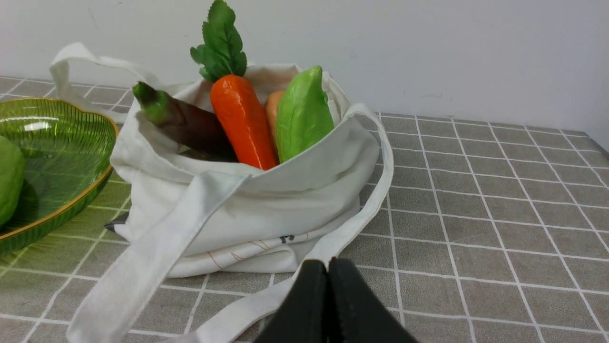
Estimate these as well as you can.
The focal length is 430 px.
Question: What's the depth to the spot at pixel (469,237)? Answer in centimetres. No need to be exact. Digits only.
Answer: 39

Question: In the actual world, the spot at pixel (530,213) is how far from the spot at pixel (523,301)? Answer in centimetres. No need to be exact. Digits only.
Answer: 13

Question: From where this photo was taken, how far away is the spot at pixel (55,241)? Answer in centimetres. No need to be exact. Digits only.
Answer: 34

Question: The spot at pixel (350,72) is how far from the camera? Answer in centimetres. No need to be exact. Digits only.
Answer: 57

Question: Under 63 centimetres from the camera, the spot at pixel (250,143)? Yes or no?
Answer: yes

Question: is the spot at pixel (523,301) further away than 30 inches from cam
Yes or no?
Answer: no

